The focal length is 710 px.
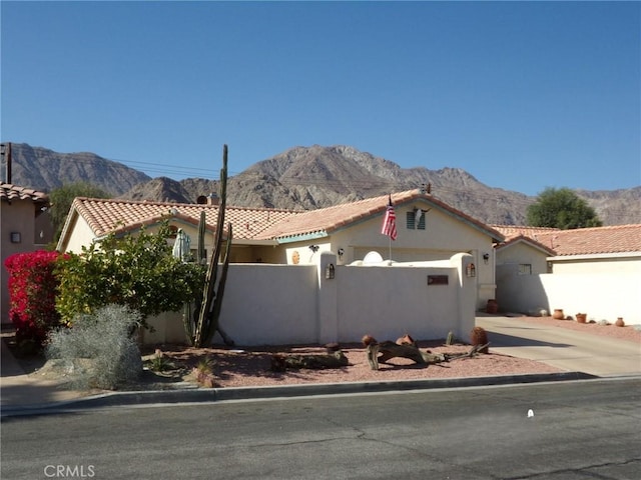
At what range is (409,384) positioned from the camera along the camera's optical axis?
13633mm

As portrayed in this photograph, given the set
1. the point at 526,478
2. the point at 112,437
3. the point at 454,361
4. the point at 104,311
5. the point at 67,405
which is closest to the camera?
the point at 526,478

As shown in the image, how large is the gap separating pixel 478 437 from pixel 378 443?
1.42 m

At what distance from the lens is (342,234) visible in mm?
24203

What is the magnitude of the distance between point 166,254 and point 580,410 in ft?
27.8

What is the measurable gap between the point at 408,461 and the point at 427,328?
1157cm

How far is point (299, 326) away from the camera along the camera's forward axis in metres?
17.6

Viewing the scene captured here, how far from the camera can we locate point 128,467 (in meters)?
7.32

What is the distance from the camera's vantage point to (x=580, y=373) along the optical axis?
15.7 metres

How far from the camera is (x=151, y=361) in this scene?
44.5ft

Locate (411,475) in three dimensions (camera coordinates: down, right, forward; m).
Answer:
(2.42, 0.93, 7.23)

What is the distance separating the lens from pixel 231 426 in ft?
31.4

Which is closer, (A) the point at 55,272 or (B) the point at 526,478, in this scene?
(B) the point at 526,478

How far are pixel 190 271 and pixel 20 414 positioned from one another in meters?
5.27

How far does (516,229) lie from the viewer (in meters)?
40.0

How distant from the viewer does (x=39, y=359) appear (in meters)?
14.5

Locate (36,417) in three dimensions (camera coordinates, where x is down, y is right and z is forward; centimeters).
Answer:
(249, -398, 988)

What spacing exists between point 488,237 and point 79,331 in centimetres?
1909

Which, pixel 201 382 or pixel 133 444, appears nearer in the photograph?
pixel 133 444

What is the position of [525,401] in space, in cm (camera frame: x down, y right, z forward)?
(279, 354, 1218)

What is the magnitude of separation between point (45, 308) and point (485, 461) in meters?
9.94

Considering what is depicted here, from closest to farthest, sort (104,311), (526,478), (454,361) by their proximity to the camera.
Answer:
(526,478) → (104,311) → (454,361)

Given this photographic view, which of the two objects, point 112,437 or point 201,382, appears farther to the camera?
point 201,382
